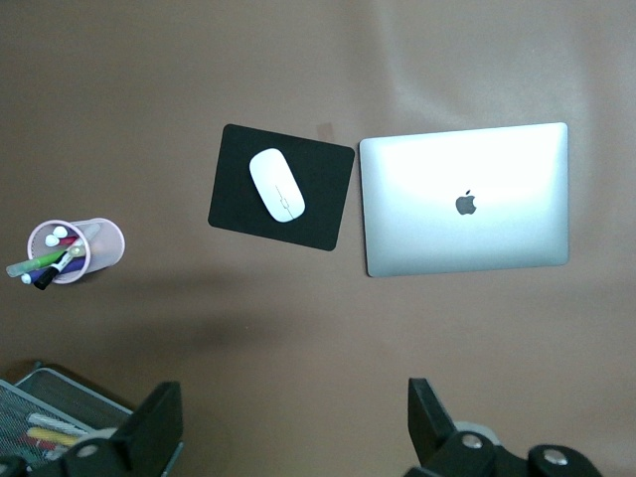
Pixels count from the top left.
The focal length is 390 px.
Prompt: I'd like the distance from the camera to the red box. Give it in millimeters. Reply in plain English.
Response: I'd need a view that shows the red box, and this one doesn't.

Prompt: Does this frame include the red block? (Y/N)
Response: N

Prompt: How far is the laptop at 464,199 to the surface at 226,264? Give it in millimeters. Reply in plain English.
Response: My estimate is 384 mm.

